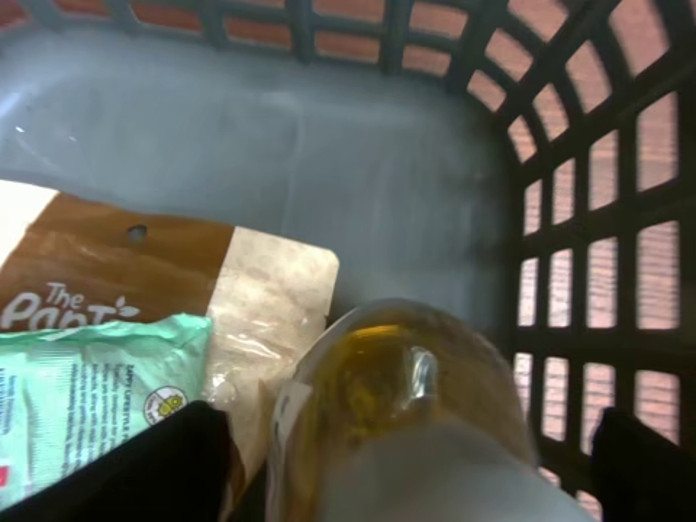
Compared with the spot now at the image centre, does the basket at pixel x=566, y=167 slip out of the picture later or earlier when the camera turns right?
Later.
Which way, left or right, is the wrong direction to pan the camera to centre the teal packet at pixel x=52, y=392?
Right.
